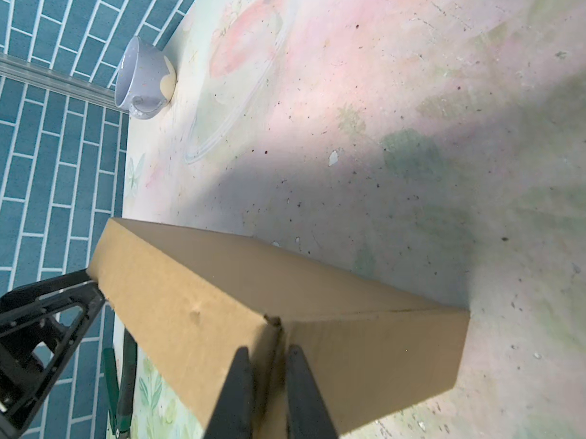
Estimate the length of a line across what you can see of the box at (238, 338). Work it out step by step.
True span ≈ 17.8 cm
Edge pixels: (104, 293), (422, 400)
Apparent span = √((422 − 104)² + (400 − 293)²) = 336 px
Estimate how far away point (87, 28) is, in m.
0.670
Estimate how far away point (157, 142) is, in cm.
61.4
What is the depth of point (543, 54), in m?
0.173
